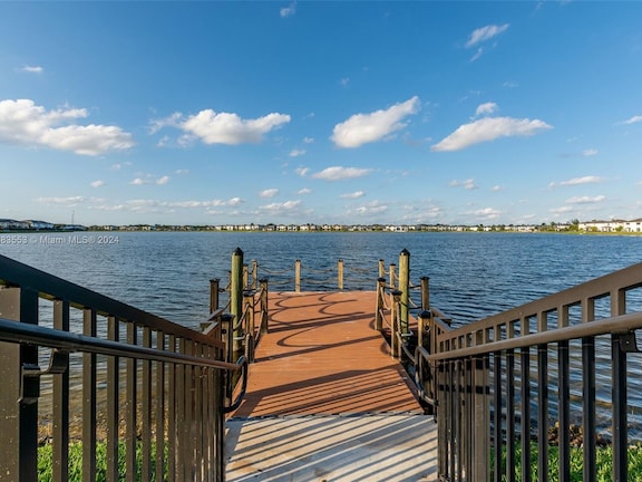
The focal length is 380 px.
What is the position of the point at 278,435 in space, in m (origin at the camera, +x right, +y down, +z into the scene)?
(-0.40, 1.84, 3.56)

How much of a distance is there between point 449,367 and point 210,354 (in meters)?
1.84

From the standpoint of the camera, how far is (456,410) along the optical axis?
250cm

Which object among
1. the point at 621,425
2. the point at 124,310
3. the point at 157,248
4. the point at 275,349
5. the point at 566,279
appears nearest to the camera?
the point at 621,425

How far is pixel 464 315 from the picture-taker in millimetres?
14051

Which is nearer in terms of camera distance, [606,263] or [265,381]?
[265,381]

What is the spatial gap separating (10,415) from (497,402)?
2067 millimetres

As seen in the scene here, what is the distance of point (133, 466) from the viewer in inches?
67.2

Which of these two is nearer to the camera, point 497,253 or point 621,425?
point 621,425

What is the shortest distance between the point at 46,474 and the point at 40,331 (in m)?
3.31

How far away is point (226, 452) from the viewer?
3313 millimetres

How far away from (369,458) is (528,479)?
1750 mm

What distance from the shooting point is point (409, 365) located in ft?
21.9

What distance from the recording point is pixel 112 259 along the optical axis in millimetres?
41464

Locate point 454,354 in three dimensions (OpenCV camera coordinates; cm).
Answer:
(83, 70, 231)

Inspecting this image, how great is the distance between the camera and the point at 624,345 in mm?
1046

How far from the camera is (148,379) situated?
181cm

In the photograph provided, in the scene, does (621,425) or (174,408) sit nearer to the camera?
(621,425)

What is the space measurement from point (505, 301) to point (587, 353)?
17.3m

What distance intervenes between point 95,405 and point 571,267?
40372 mm

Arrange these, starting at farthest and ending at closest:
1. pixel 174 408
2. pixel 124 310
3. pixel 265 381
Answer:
pixel 265 381, pixel 174 408, pixel 124 310

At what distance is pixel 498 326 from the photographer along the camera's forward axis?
215 cm

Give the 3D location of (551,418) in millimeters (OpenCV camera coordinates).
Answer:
(3875, 2995, 6203)
